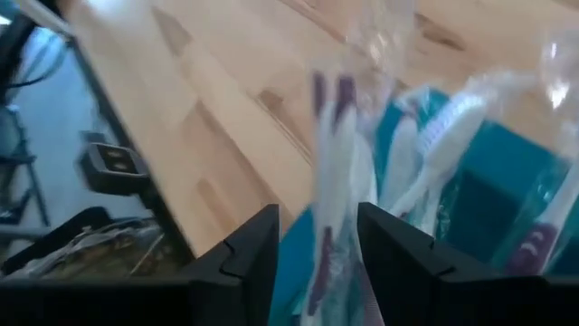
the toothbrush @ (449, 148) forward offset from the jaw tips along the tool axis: 2.3 centimetres
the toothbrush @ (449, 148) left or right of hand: Right
